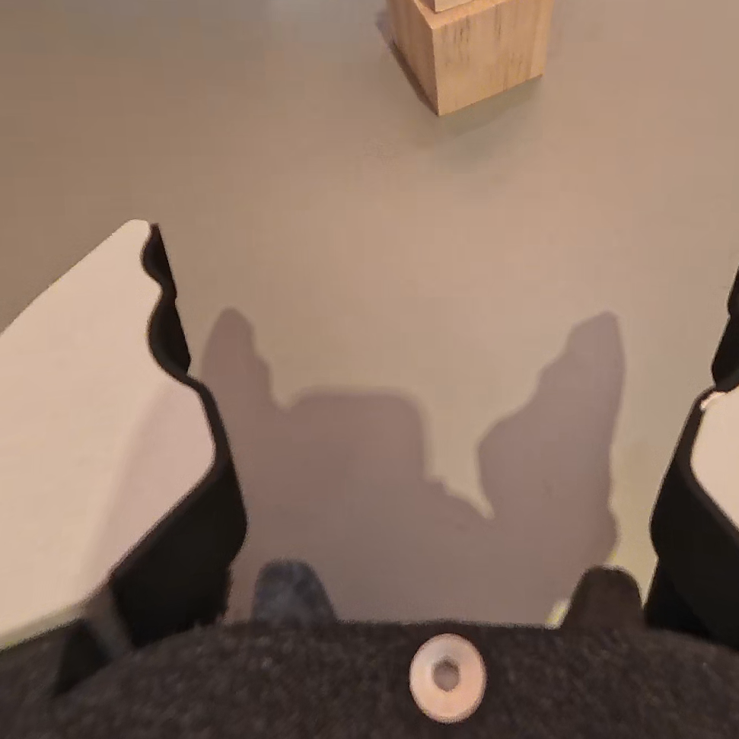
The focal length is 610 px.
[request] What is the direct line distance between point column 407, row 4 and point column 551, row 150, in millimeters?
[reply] ~80 millimeters.
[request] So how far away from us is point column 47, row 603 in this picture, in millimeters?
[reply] ~67 millimeters.
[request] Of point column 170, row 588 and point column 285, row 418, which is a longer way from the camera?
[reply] Point column 285, row 418.
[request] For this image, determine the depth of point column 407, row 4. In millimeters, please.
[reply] ~210 millimeters.
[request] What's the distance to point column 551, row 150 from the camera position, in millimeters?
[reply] ~232 millimeters.
